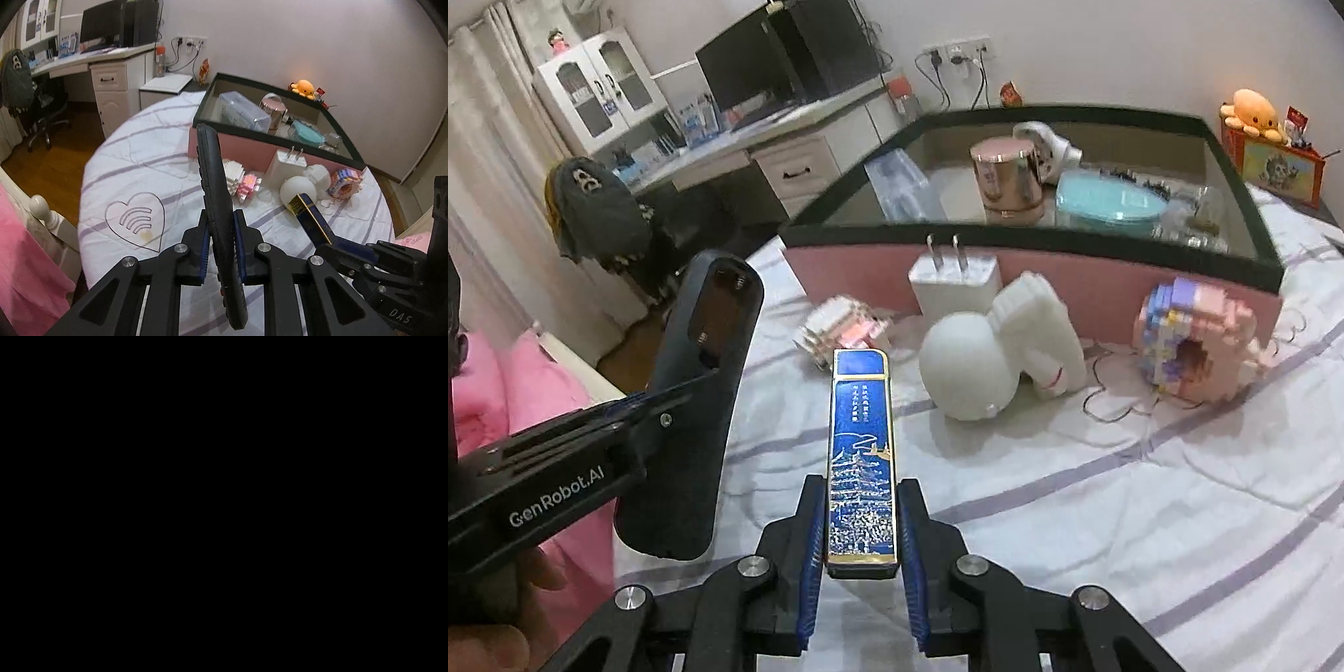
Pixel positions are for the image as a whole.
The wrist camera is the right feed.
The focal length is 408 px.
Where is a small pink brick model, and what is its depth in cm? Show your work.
Position in the image: (844, 330)
Edges: (797, 343), (879, 318)
Apparent size = sqrt((879 - 797)**2 + (343 - 318)**2) = 86 px
Real size ~ 4.8 cm
Depth = focal length * real size / apparent size = 408 * 4.8 / 86 = 22.8 cm
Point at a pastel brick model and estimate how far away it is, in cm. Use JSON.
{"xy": [1196, 346], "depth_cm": 11.6}
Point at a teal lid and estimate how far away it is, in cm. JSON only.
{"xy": [1110, 202], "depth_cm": 17.6}
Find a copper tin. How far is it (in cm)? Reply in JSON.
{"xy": [1005, 179], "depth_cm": 22.2}
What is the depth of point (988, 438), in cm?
16.2
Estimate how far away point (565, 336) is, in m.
1.944
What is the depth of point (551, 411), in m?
0.703
